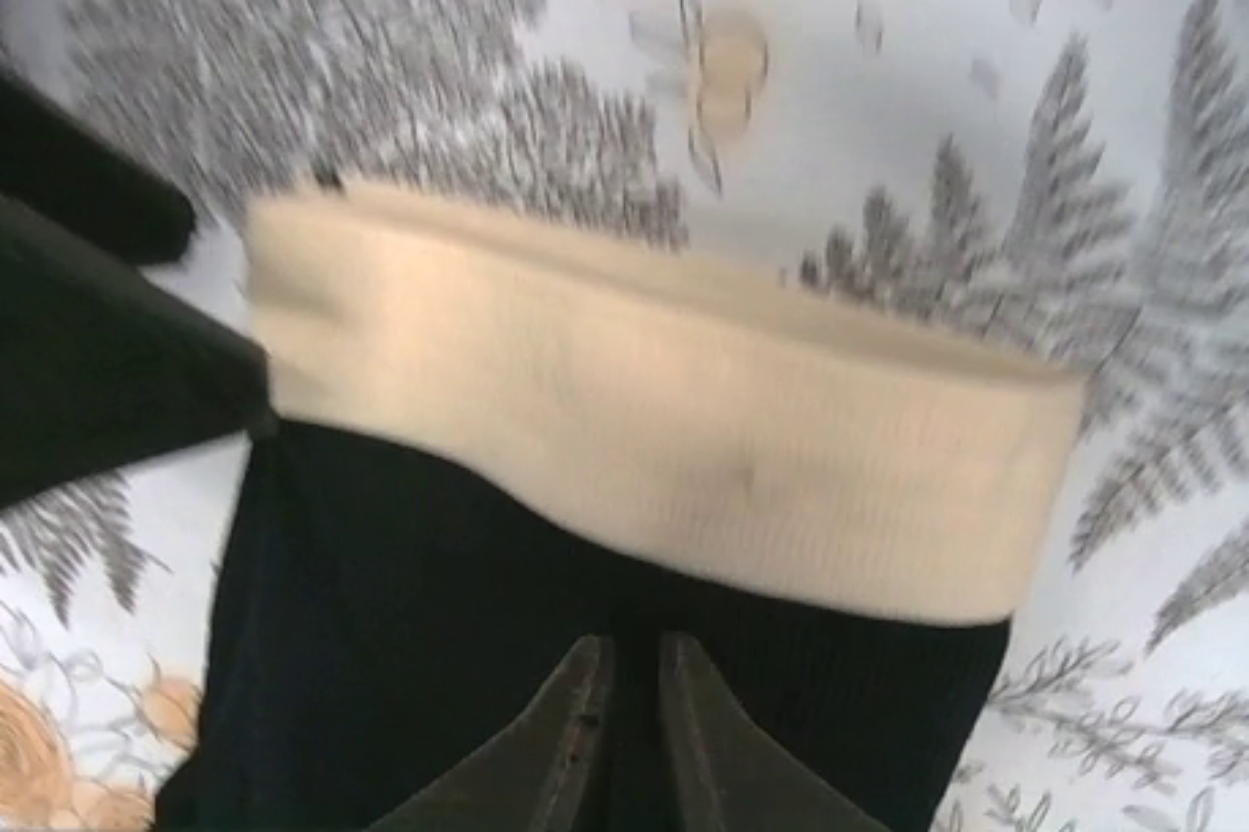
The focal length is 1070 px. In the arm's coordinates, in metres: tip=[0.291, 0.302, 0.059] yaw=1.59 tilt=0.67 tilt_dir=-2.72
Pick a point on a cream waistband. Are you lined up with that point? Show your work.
Cream waistband: pixel (757, 436)
Where the gripper would land if lowered straight down: (689, 595)
Error right in the image ~ 0.015 m
Error up in the image ~ 0.031 m
Image right, in the arm's axes = (cos(yaw), sin(yaw)) = (cos(1.59), sin(1.59)) = (-0.019, 1.000)
Image up, in the arm's axes = (-sin(yaw), cos(yaw)) = (-1.000, -0.019)
Move = error right * image right + error up * image up = 0.015 * (-0.019, 1.000) + 0.031 * (-1.000, -0.019) = (-0.031, 0.014) m
Target = tip + move = (0.291, 0.302) + (-0.031, 0.014) = (0.260, 0.316) m
Length of the move = sqrt((-0.031)**2 + 0.014**2) = 0.034 m
Lined up (within 0.02 m)? 0.034 >= 0.02, so no
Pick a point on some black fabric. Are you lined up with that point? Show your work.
Black fabric: pixel (401, 604)
Where the gripper would land if lowered straight down: (689, 595)
Error right in the image ~ -0.053 m
Error up in the image ~ -0.007 m
Image right, in the arm's axes = (cos(yaw), sin(yaw)) = (cos(1.59), sin(1.59)) = (-0.019, 1.000)
Image up, in the arm's axes = (-sin(yaw), cos(yaw)) = (-1.000, -0.019)
Move = error right * image right + error up * image up = -0.053 * (-0.019, 1.000) + (-0.007) * (-1.000, -0.019) = (0.008, -0.053) m
Target = tip + move = (0.291, 0.302) + (0.008, -0.053) = (0.299, 0.249) m
Length of the move = sqrt(0.008**2 + (-0.053)**2) = 0.054 m
Lined up (within 0.02 m)? 0.054 >= 0.02, so no
